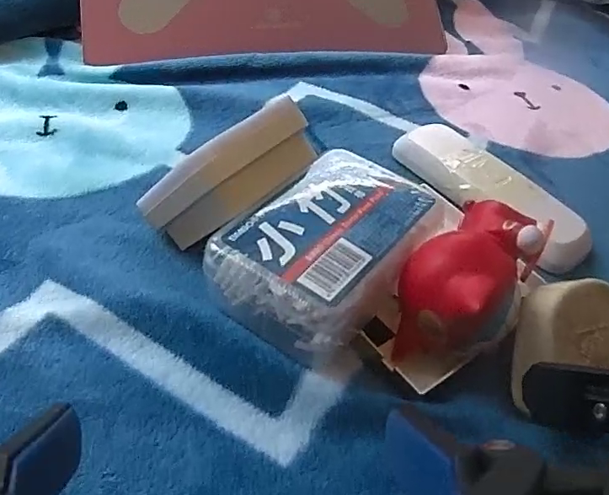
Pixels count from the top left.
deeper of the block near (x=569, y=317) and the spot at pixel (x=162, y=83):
the spot at pixel (x=162, y=83)
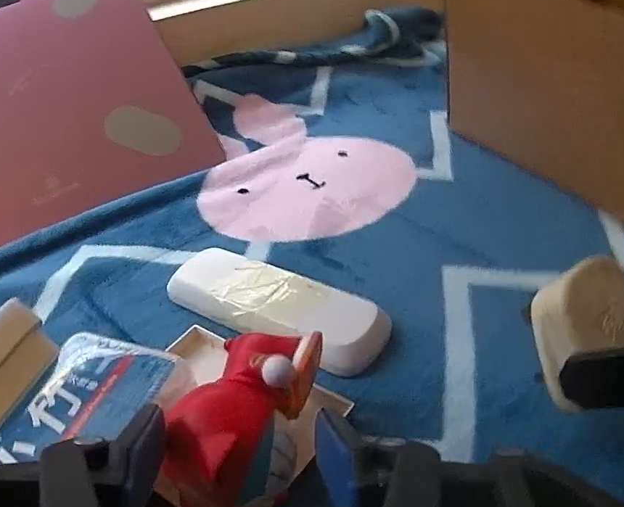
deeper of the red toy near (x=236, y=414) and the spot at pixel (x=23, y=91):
the spot at pixel (x=23, y=91)
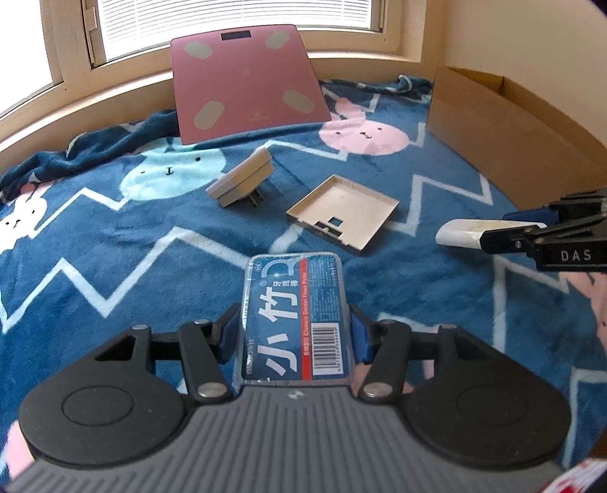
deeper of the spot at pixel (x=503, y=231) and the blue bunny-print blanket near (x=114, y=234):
the blue bunny-print blanket near (x=114, y=234)
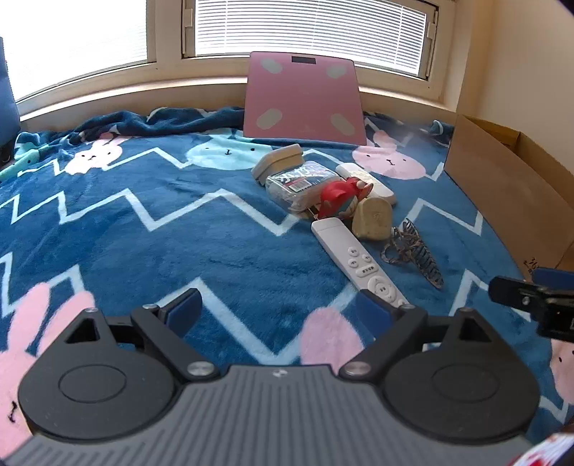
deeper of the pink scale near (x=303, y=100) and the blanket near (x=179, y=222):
the pink scale
